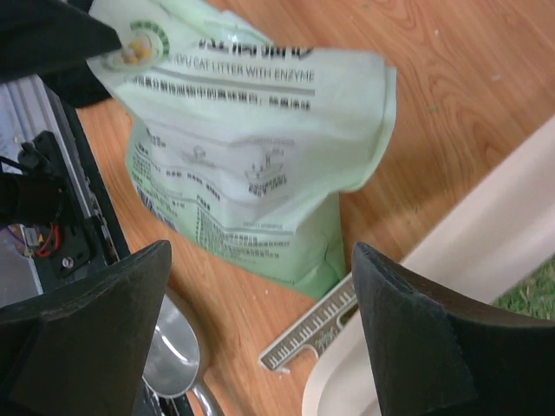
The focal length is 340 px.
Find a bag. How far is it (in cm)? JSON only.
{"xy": [253, 130], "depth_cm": 17.7}
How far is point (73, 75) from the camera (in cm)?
40.4
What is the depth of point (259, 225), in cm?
22.6
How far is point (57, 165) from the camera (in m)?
0.453
